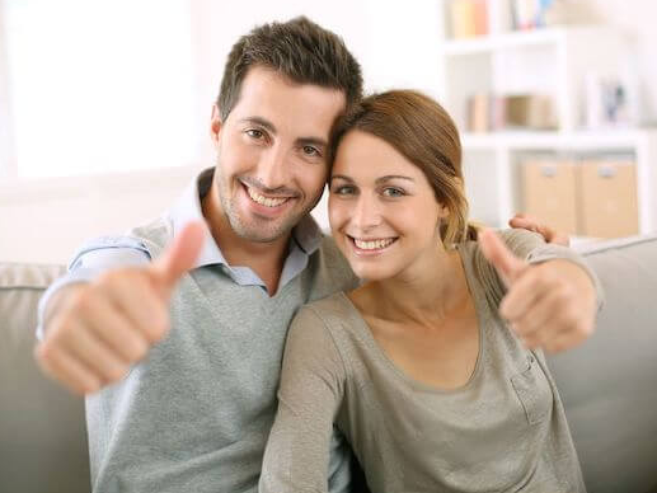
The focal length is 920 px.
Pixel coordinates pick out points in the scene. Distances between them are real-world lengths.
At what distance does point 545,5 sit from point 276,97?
3316 millimetres

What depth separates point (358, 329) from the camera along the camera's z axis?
145cm

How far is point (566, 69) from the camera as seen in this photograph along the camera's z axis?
4.31 meters

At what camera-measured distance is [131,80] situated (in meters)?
4.93

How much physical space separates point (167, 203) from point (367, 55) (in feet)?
5.17

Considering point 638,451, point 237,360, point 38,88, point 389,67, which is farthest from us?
point 389,67

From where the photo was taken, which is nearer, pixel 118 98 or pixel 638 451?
pixel 638 451

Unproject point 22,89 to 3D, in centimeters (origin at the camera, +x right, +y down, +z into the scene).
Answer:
(-149, -76, 453)

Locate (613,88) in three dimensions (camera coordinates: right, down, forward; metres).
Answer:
(1.33, -0.74, 4.28)

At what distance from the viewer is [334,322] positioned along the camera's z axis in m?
1.45

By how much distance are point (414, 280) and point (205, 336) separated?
1.18 ft

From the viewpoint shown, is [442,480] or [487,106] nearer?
[442,480]

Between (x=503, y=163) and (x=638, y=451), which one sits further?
(x=503, y=163)

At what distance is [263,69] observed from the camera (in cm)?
154

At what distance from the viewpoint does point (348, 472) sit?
1.56 metres

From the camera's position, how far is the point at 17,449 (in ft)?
5.03

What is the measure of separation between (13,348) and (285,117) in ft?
1.92

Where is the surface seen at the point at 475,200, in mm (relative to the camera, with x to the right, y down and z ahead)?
(830, -261, 5187)

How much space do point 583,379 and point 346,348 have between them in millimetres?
463

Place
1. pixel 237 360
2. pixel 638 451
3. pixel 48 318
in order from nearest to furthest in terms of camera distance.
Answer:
pixel 48 318 < pixel 237 360 < pixel 638 451

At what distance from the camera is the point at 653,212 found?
13.1ft

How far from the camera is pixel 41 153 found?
4.62 m

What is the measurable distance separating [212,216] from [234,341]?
28 centimetres
